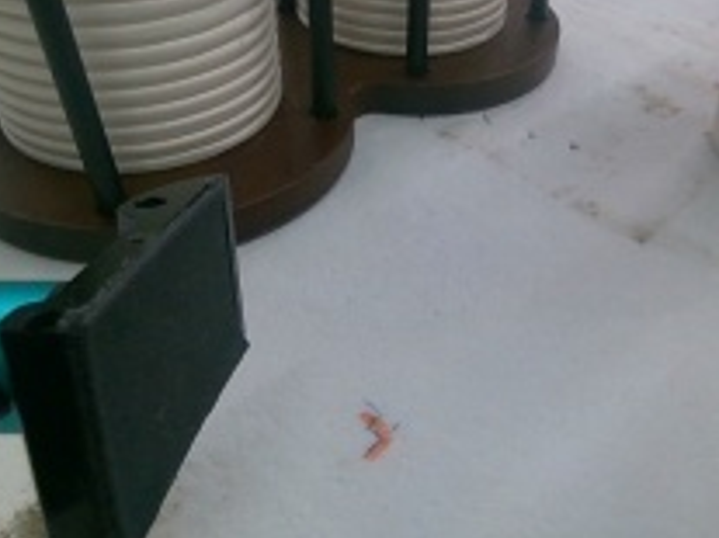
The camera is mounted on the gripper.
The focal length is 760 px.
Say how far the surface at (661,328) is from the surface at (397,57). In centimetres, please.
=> roughly 12.6 cm
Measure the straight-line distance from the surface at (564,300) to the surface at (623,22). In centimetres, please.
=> roughly 17.3 cm
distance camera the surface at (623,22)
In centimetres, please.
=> roughly 29.6 cm
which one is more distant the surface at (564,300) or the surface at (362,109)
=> the surface at (362,109)
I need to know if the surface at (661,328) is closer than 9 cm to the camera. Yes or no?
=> no
